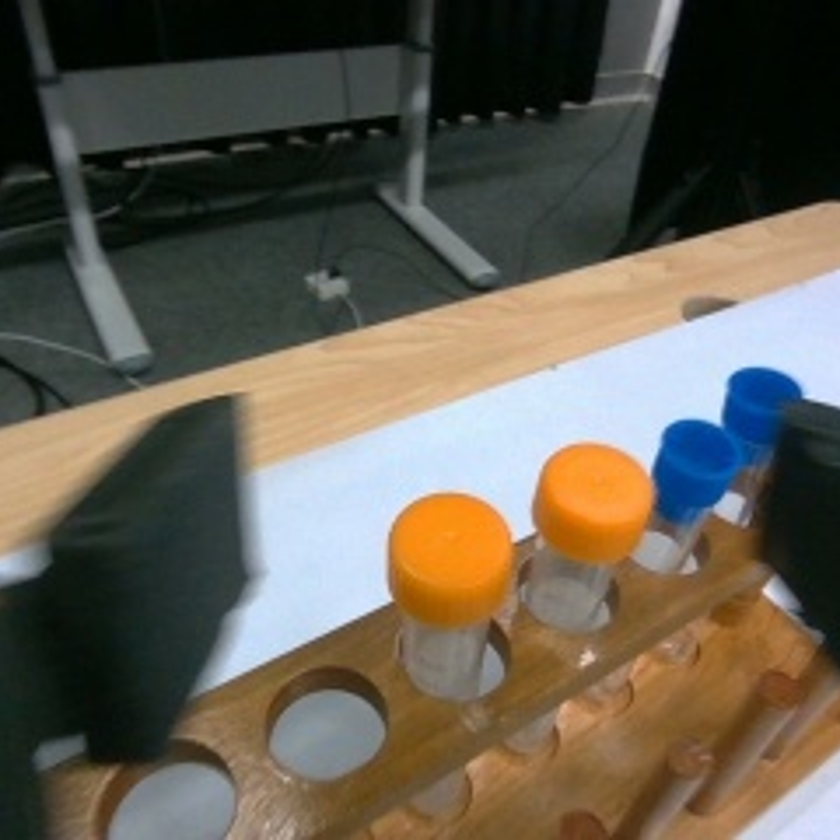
### Using a camera-centered coordinate system with x right, y down, z forward, where is the orange-capped tube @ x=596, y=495, in inches?
(1.2, 0.5, 5.4)

